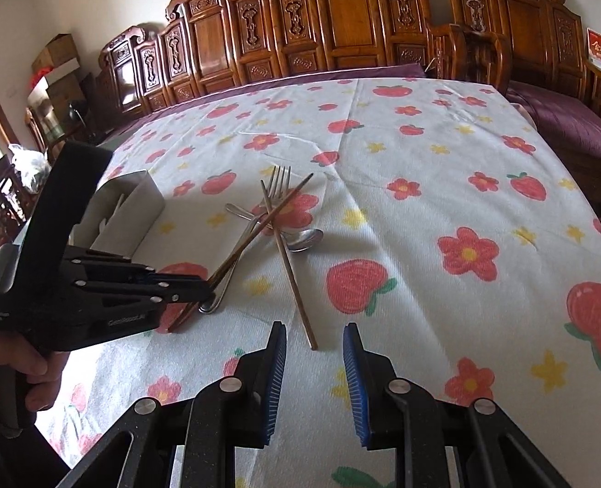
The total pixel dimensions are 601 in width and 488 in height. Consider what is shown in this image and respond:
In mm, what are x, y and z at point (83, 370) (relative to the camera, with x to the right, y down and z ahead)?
(-223, 122, 203)

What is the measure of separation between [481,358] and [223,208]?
0.951 feet

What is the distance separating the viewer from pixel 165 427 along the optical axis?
0.063 meters

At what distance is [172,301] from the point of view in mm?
178

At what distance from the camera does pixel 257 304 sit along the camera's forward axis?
21.6 cm

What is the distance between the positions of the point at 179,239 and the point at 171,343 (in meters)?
0.128

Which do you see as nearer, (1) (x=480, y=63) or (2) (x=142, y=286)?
(2) (x=142, y=286)

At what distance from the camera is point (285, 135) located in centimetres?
41.4

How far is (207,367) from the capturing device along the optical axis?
0.187 metres

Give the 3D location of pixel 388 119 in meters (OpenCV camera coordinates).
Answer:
(0.132, -0.192, 0.390)

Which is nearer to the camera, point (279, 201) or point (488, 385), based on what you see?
point (488, 385)

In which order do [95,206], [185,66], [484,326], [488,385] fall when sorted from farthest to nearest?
1. [185,66]
2. [95,206]
3. [484,326]
4. [488,385]

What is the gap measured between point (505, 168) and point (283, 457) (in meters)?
0.362

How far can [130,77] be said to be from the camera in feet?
4.446

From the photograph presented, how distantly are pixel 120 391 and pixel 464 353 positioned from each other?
0.892 ft

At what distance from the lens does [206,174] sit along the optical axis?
1.267 feet

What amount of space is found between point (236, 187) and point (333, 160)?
12.2 cm

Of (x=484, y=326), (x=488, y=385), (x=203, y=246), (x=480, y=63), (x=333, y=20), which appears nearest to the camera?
(x=488, y=385)

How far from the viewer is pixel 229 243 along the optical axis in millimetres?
271

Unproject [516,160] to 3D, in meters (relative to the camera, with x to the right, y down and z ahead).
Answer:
(0.272, -0.113, 0.272)

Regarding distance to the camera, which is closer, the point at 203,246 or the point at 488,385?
the point at 488,385

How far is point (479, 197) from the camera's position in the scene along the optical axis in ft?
0.794

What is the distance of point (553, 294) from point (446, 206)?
0.131 metres
